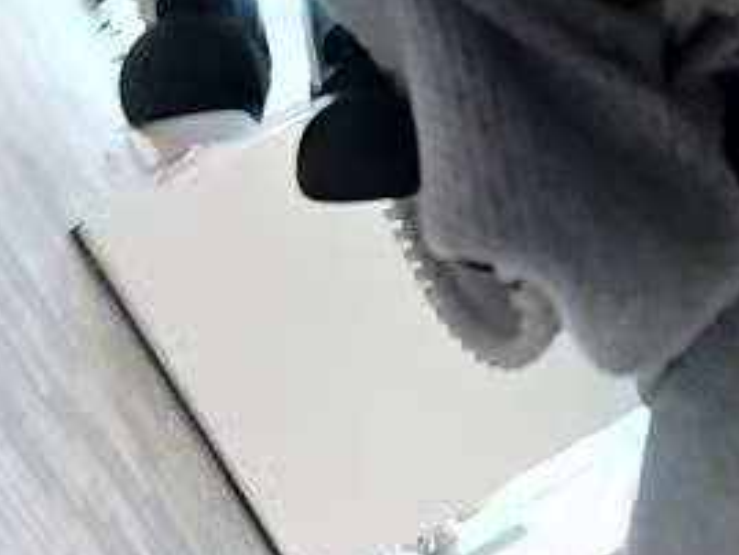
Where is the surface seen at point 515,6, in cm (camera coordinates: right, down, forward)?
(1.4, -2.6, 7.9)

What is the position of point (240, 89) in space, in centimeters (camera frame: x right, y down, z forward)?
(-1.6, -2.4, 11.3)

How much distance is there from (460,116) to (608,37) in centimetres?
1.6

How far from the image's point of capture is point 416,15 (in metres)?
0.082

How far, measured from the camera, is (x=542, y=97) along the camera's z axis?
0.269 ft

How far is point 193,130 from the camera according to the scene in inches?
4.64

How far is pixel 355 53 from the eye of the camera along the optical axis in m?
0.110

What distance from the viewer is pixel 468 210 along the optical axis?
8.7 centimetres

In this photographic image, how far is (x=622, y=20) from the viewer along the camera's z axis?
79 mm

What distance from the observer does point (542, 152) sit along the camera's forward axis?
0.272 ft

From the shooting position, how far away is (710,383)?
0.316ft

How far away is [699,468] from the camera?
98 mm

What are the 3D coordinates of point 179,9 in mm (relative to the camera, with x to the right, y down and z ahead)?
(-24, -34, 113)
